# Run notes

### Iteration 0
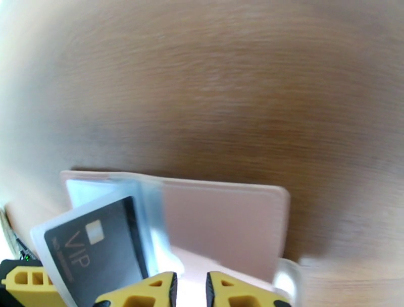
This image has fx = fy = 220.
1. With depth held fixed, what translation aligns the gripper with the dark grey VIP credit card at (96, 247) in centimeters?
Left by 5.3 cm, up by 0.7 cm
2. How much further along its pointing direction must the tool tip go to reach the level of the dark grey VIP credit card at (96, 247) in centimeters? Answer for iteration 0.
Around 0.6 cm

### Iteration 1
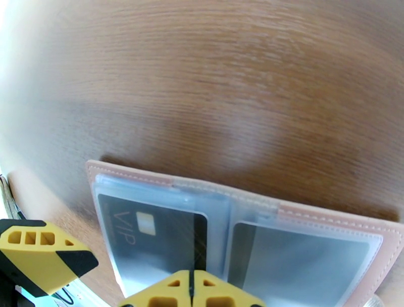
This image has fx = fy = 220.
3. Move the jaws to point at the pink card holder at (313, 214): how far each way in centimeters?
Right by 3.6 cm, up by 4.3 cm
